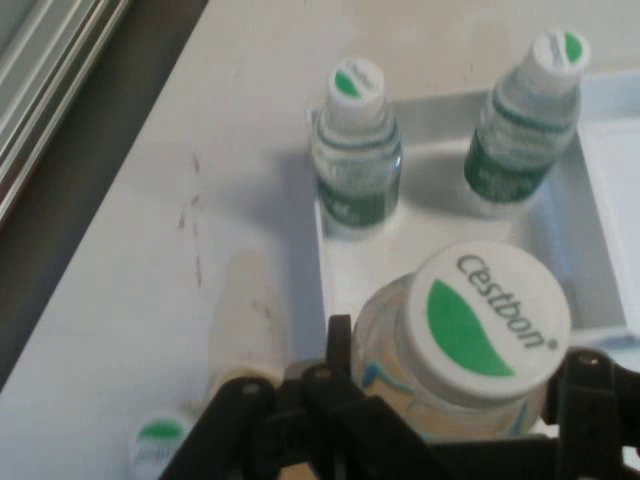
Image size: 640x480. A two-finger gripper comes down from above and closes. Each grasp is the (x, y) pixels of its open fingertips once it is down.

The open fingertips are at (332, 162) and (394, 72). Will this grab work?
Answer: Yes

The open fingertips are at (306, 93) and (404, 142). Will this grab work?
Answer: Yes

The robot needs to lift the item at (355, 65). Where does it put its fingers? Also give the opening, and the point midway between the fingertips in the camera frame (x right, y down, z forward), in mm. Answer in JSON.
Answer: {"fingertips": [[292, 105], [404, 150]], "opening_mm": 73, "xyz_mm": [16, -66, 358]}

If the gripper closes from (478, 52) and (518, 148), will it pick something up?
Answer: No

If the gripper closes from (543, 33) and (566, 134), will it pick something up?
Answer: Yes

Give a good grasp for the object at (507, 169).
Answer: [[524, 29], [597, 126]]

